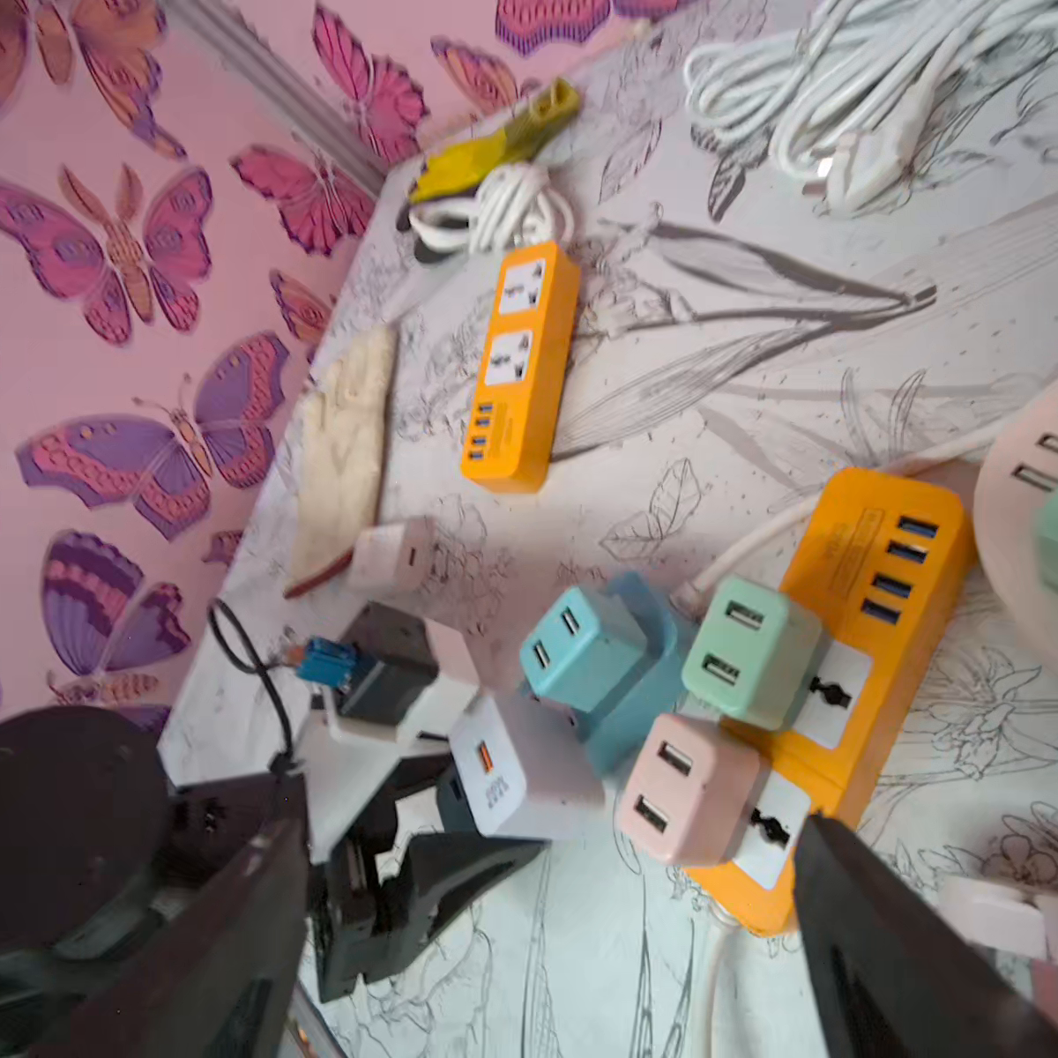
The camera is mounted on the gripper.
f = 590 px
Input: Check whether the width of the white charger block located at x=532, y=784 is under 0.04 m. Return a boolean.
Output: false
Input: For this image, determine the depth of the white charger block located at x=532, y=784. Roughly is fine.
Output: 22 cm
